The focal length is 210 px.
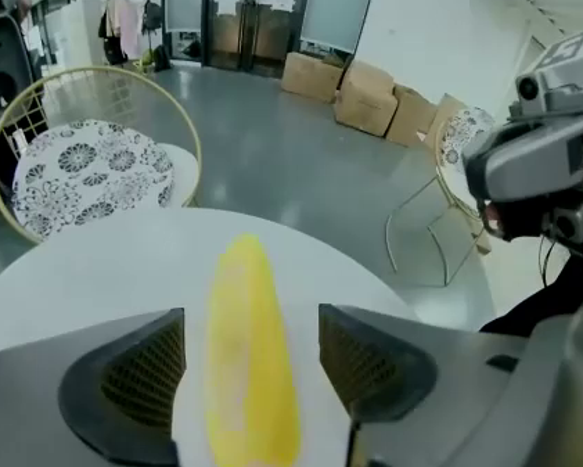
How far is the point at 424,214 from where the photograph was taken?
1649 millimetres

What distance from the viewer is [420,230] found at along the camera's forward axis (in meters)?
1.517

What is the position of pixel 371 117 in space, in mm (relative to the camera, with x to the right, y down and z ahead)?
(957, -1289, 2159)

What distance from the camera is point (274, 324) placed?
0.171 metres

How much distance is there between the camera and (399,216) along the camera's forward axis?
5.083 feet

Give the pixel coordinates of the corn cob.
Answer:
(248, 367)

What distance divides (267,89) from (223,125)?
51.58 inches

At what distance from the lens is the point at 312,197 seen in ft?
4.733

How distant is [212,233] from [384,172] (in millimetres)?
1996

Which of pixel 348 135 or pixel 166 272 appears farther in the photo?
pixel 348 135

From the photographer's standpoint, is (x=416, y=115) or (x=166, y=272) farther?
(x=416, y=115)

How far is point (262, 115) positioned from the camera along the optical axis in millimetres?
1993

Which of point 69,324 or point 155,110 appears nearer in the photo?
point 69,324

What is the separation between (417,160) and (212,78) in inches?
119.65

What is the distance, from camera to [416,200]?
173.9 cm

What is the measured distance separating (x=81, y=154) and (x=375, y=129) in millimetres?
2653

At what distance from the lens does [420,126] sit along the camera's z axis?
2.300 meters

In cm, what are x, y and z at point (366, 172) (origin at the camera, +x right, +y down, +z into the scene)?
(67.0, -52.2, 179.4)
